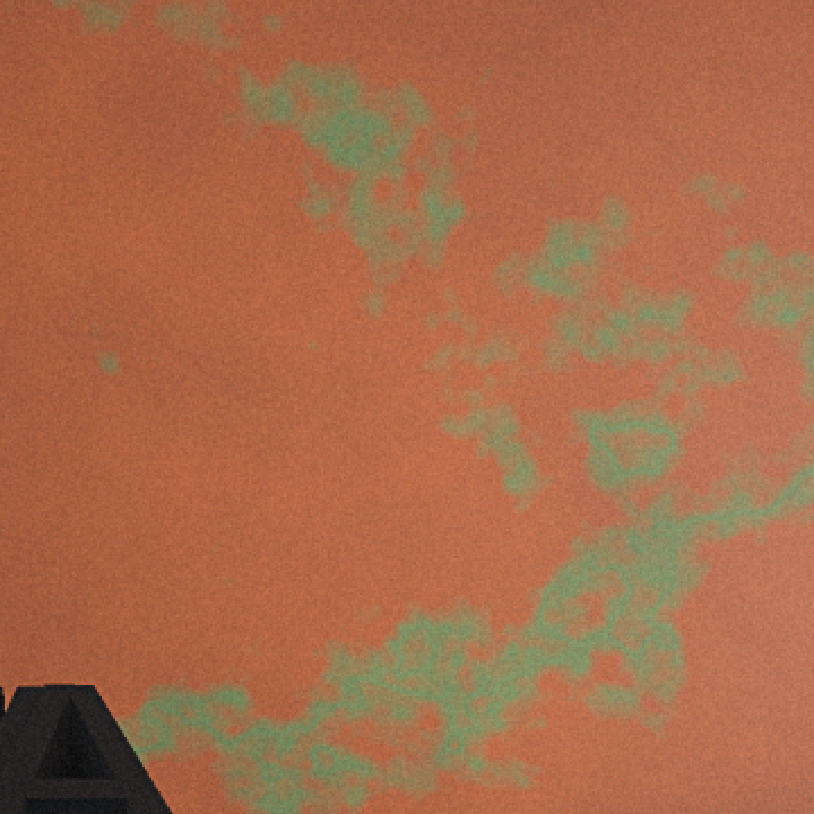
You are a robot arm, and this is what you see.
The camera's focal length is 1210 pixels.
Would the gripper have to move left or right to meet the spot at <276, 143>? Right
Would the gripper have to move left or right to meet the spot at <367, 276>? Right
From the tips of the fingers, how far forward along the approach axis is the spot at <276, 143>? 6.4 centimeters
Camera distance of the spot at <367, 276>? 15.7 centimeters
